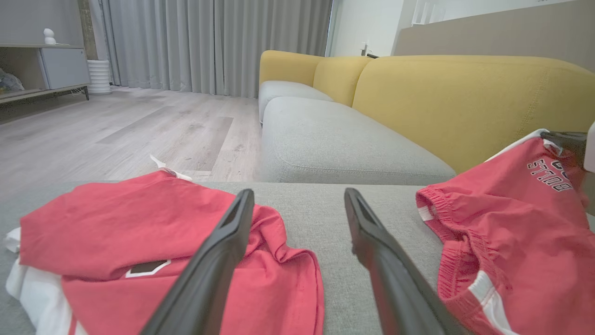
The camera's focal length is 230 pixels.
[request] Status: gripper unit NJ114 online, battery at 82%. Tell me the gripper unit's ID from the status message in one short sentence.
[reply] The gripper unit's ID is NJ114.
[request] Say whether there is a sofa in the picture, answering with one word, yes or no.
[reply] Yes
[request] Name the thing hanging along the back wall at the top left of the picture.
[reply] It is a grey curtain.
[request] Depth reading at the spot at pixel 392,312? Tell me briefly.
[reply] It's about 6.1cm away.
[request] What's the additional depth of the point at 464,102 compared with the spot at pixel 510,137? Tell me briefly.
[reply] 12.7cm behind.
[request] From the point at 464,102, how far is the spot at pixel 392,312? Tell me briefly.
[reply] It's about 88.3cm.
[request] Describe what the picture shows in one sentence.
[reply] Two dark gripper fingers reach over a grey surface with red and white garments on it, in a room with a yellow and grey sofa, a wooden floor and grey curtains.
